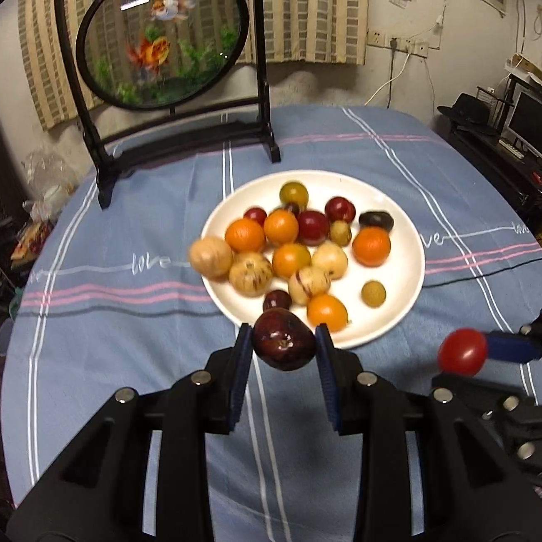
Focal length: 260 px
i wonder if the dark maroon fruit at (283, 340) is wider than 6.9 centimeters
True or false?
false
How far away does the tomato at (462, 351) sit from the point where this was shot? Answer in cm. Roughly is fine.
10 centimeters
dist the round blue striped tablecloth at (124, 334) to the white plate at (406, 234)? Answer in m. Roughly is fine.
0.35 meters
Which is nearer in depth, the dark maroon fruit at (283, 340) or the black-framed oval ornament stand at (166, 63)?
the dark maroon fruit
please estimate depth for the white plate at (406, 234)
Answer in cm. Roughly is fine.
29 centimeters
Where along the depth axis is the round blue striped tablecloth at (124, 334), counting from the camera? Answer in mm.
237 millimeters
